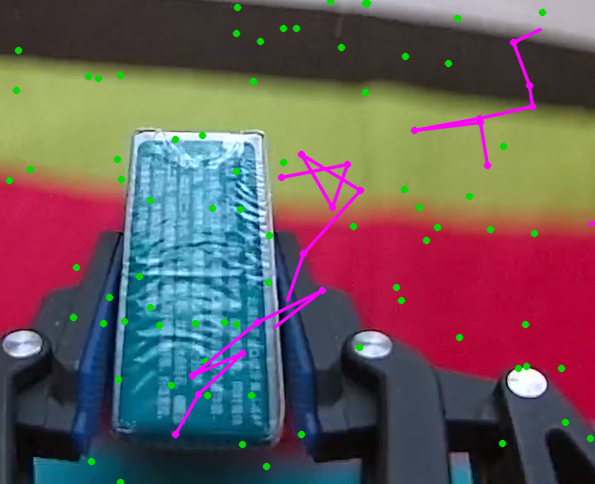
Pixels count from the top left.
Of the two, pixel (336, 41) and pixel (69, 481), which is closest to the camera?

pixel (69, 481)

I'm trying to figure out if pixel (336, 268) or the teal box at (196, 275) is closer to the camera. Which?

teal box at (196, 275)

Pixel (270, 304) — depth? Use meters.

0.098

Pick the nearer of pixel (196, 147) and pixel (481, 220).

pixel (196, 147)

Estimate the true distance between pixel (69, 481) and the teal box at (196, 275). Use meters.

0.057

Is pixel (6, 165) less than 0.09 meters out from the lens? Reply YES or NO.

NO

